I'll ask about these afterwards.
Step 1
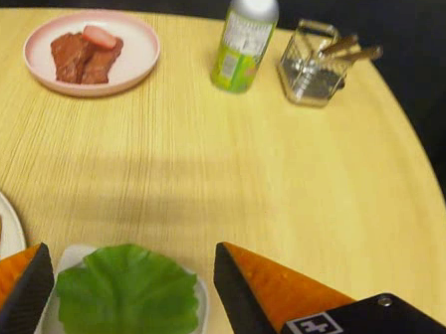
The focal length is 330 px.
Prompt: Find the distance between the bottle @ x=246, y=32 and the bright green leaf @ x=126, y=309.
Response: 369 mm

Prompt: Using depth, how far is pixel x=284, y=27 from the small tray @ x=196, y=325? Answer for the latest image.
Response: 679 mm

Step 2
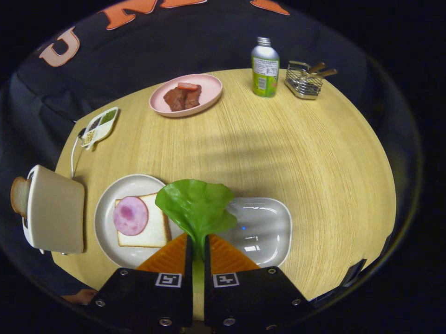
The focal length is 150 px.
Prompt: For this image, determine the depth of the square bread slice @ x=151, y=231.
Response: 210 mm

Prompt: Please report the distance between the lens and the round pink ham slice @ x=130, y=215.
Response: 216 mm

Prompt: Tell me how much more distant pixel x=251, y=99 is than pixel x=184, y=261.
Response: 279 mm

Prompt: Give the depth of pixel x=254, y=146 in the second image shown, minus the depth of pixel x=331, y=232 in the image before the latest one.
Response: -74 mm

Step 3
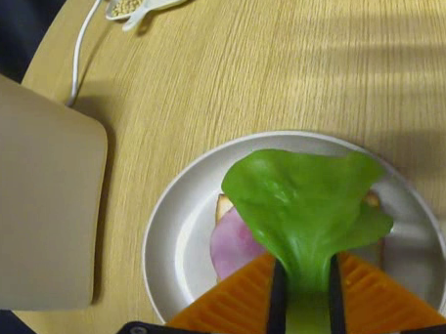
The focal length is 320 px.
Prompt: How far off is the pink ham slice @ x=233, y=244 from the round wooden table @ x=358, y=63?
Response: 182 mm

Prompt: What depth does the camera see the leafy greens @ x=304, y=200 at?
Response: 145 mm

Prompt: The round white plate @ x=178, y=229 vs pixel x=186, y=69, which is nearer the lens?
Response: the round white plate @ x=178, y=229

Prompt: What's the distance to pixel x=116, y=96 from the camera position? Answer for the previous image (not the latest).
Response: 576 mm

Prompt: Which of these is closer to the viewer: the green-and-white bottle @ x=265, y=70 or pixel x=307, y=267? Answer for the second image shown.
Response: pixel x=307, y=267

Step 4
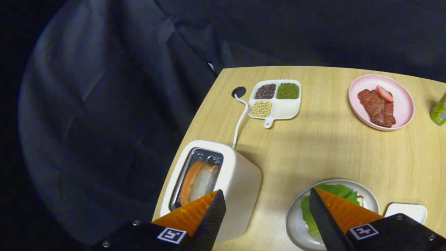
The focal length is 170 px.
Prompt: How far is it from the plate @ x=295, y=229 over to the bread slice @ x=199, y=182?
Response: 235 mm

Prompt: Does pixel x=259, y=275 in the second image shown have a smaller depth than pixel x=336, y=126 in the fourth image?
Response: yes

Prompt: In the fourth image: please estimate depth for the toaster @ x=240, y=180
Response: 285 mm

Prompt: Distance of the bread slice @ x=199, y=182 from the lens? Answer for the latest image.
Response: 272 mm

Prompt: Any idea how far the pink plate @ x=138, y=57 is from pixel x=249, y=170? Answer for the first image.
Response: 261 mm

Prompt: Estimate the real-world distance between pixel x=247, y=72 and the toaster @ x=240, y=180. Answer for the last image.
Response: 525 mm

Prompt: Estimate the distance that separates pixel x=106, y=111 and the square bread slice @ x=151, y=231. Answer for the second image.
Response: 531 mm

